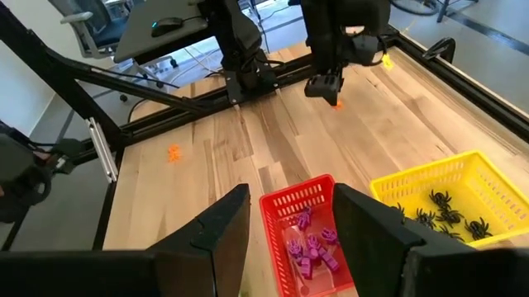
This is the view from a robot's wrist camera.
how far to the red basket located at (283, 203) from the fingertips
About 31.0 cm straight-line.
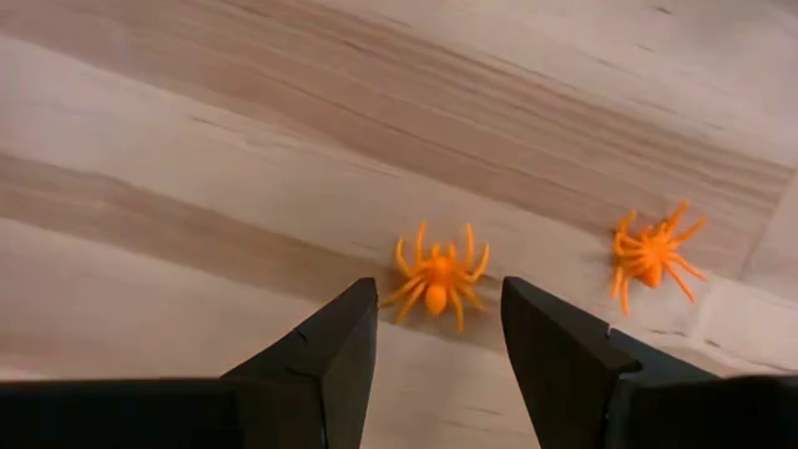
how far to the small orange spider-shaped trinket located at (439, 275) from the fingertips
About 0.5 cm straight-line.
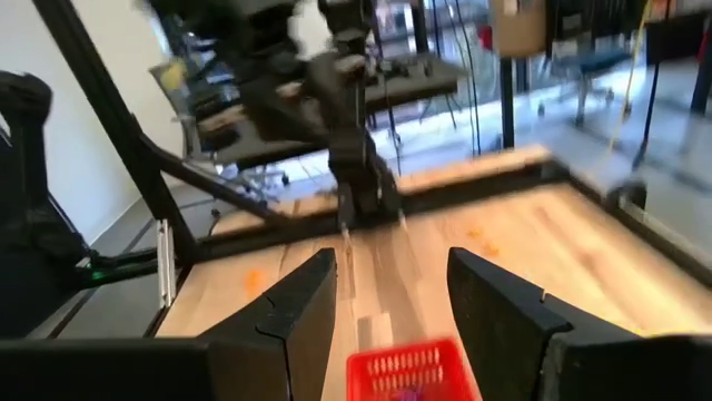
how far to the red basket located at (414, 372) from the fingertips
About 31.5 cm straight-line.
